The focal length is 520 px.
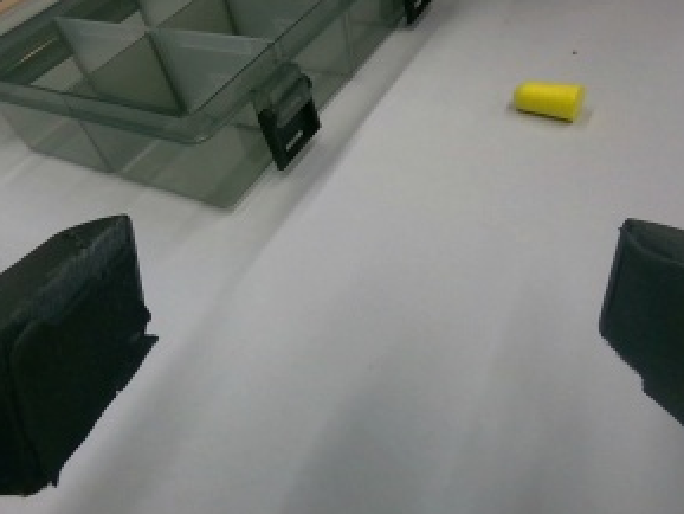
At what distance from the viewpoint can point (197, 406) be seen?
0.141m

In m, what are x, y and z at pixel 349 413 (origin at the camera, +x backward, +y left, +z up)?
(-0.133, -0.002, -0.041)

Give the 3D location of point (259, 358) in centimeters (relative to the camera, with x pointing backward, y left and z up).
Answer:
(-14.8, 2.4, -2.9)

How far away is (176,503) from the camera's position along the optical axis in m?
0.124

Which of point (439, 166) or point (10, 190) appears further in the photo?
point (10, 190)

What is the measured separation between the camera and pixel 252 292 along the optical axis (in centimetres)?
16.5

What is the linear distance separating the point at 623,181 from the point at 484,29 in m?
0.119

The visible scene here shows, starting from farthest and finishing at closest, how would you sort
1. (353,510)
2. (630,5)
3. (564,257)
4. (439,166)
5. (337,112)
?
(630,5), (337,112), (439,166), (564,257), (353,510)

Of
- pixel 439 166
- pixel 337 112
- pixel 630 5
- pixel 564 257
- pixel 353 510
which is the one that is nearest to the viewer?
pixel 353 510

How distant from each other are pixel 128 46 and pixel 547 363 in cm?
18.9

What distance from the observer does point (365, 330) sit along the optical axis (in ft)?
0.488

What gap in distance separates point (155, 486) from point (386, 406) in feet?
0.203

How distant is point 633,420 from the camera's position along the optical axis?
121 millimetres

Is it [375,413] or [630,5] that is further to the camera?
[630,5]

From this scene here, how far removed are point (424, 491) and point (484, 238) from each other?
81 millimetres

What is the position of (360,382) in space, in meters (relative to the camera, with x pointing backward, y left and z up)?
(-0.138, -0.005, -0.034)

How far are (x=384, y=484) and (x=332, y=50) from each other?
0.562ft

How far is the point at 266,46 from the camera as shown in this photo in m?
0.186

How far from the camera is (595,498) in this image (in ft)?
0.365

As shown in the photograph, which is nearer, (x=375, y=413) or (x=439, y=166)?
(x=375, y=413)

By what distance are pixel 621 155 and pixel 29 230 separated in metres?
0.225

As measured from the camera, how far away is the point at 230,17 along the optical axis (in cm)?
24.4

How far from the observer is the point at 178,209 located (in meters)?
0.197
